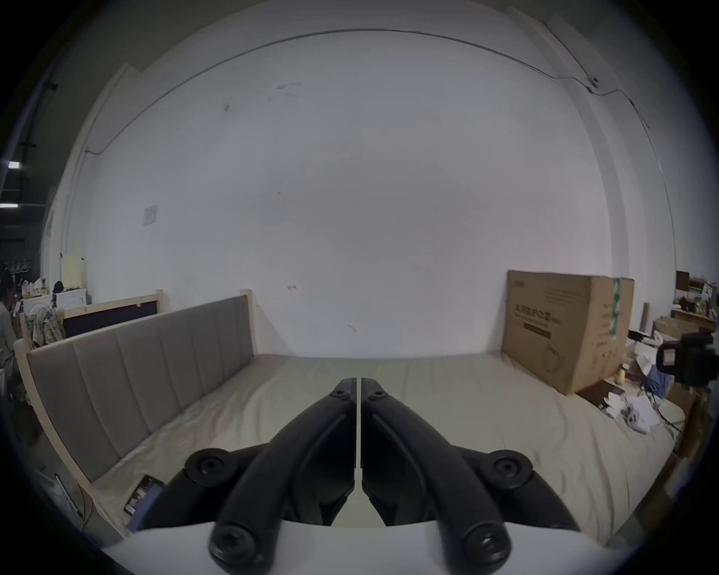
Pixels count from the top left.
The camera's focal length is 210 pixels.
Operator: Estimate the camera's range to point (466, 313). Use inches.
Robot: I'd estimate 43.5 inches.
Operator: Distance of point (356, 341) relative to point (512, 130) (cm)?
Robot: About 176.0 centimeters, straight-line.
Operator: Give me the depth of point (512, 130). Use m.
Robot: The camera is 0.938 meters from point (512, 130).
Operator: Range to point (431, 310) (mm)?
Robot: Estimated at 1112 millimeters.
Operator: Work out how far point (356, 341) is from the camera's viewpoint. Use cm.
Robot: Roughly 114.5 centimeters.
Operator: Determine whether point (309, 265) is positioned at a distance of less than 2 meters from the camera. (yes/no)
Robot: Yes
